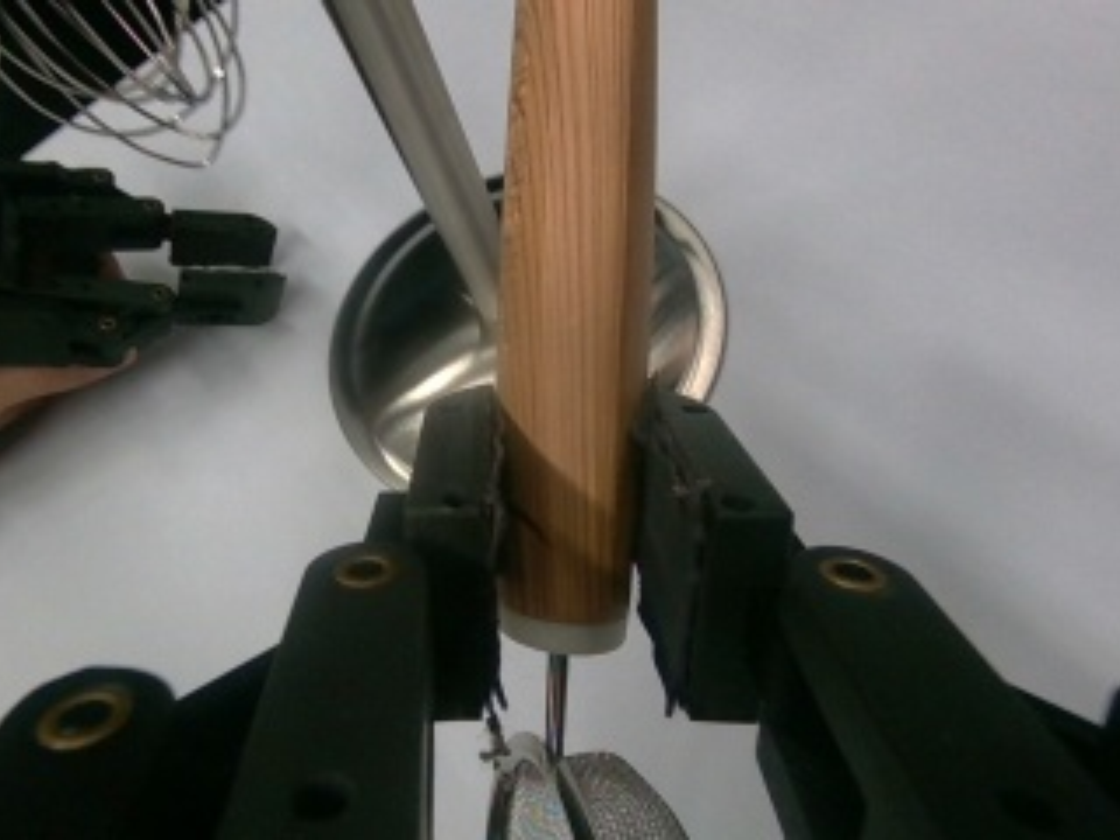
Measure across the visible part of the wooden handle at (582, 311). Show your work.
Real span ≈ 1.9 cm
Endpoints: (502, 308), (645, 314)
Span in pixels = √((645 - 502)² + (314 - 308)²) = 143 px
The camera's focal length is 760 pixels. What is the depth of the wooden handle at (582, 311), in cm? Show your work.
Distance from the camera = focal length × real span / span in pixels = 760 × 1.9 / 143 = 10.1 cm
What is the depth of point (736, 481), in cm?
8.1
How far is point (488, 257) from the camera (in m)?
0.24
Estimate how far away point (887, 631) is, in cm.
6.5
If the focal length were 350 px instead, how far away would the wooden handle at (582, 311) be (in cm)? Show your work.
Distance from the camera = focal length × real span / span in pixels = 350 × 1.9 / 143 = 4.7 cm
